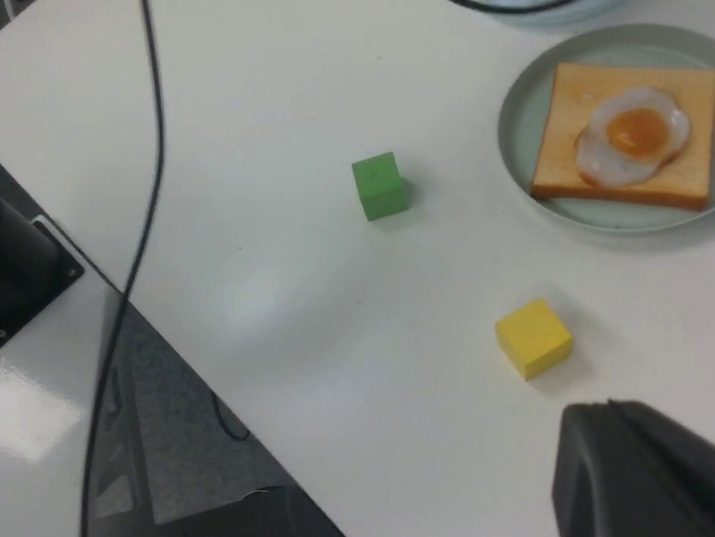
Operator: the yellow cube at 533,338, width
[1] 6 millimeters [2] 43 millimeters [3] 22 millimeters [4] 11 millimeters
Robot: 2
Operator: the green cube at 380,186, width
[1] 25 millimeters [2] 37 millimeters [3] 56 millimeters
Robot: 2
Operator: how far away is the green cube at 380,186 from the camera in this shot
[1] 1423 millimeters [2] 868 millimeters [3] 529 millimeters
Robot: 3
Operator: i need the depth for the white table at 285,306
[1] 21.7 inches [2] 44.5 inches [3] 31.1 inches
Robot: 1
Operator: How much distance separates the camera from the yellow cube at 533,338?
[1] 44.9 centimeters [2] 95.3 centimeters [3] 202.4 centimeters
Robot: 1
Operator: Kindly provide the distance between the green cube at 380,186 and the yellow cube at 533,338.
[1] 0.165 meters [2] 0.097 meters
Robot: 1
